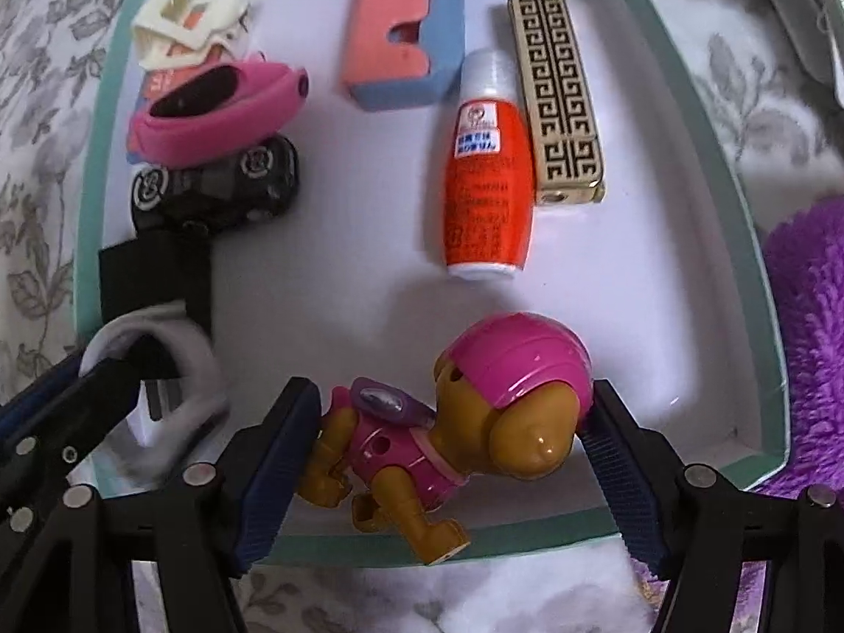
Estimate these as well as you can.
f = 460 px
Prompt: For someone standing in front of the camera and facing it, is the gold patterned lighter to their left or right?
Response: left

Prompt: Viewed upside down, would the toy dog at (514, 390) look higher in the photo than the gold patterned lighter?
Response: yes

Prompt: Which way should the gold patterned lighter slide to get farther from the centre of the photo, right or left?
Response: right

